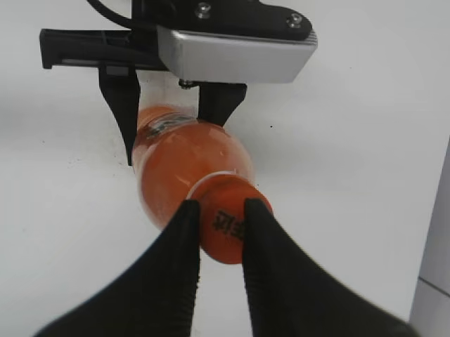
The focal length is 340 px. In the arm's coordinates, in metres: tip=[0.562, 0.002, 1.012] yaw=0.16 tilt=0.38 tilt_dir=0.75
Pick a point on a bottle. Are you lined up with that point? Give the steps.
Bottle: pixel (183, 168)
Going straight down, the gripper lands at: (223, 227)
Gap right in the picture: about -0.008 m
Gap up in the picture: about 0.014 m
Picture right, in the arm's axes = (cos(yaw), sin(yaw)) = (cos(0.16), sin(0.16)) = (0.987, 0.159)
Picture up, in the arm's axes = (-sin(yaw), cos(yaw)) = (-0.159, 0.987)
Move = gap right * picture right + gap up * picture up = -0.008 * (0.987, 0.159) + 0.014 * (-0.159, 0.987) = (-0.010, 0.013) m
Goal = tip + move = (0.562, 0.002) + (-0.010, 0.013) = (0.552, 0.015) m
Distance to move = sqrt((-0.010)^2 + 0.013^2) = 0.016 m
Lined up (within 0.02 m)? 0.016 < 0.02, so yes
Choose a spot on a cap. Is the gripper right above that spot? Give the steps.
Cap: pixel (225, 232)
Going straight down, the gripper lands at: (223, 227)
Gap right in the picture: about -0.003 m
Gap up in the picture: about 0.002 m
Picture right, in the arm's axes = (cos(yaw), sin(yaw)) = (cos(0.16), sin(0.16)) = (0.987, 0.159)
Picture up, in the arm's axes = (-sin(yaw), cos(yaw)) = (-0.159, 0.987)
Move = gap right * picture right + gap up * picture up = -0.003 * (0.987, 0.159) + 0.002 * (-0.159, 0.987) = (-0.003, 0.001) m
Goal = tip + move = (0.562, 0.002) + (-0.003, 0.001) = (0.559, 0.003) m
Distance to move = sqrt((-0.003)^2 + 0.001^2) = 0.003 m
Lined up (within 0.02 m)? 0.003 < 0.02, so yes
